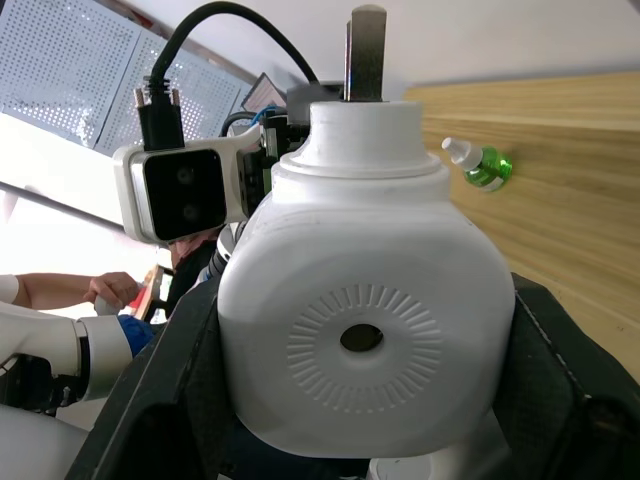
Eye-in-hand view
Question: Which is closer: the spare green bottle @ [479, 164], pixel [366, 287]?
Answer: pixel [366, 287]

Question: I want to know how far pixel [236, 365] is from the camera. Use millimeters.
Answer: 75

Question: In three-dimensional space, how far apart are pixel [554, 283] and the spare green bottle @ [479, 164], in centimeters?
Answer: 14.4

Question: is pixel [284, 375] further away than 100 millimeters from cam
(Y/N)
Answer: N.

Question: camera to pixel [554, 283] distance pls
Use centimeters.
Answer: 31.9

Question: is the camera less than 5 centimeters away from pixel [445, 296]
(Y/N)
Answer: N.

